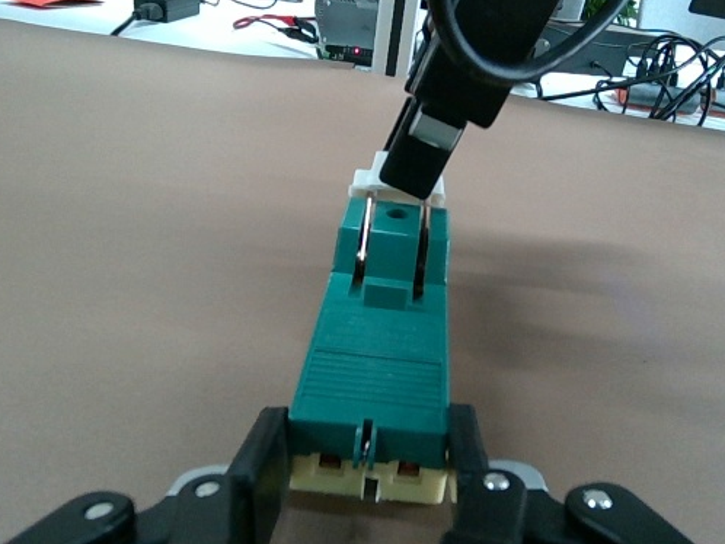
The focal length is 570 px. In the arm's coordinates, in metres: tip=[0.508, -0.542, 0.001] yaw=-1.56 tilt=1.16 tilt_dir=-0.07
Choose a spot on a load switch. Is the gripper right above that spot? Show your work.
Load switch: pixel (377, 335)
Where the gripper would land: (368, 437)
Error right in the image ≈ -0.001 m
Error up in the image ≈ 0.021 m
Image right, in the arm's axes = (cos(yaw), sin(yaw)) = (cos(-1.56), sin(-1.56)) = (0.011, -1.000)
Image up, in the arm's axes = (-sin(yaw), cos(yaw)) = (1.000, 0.011)
Move = error right × image right + error up × image up = -0.001 × (0.011, -1.000) + 0.021 × (1.000, 0.011) = (0.021, 0.001) m
Target = tip + move = (0.508, -0.542) + (0.021, 0.001) = (0.529, -0.541) m
Length of the move = √(0.021² + 0.001²) = 0.021 m
Lined up (within 0.02 m)? 0.021 ≥ 0.02, so no
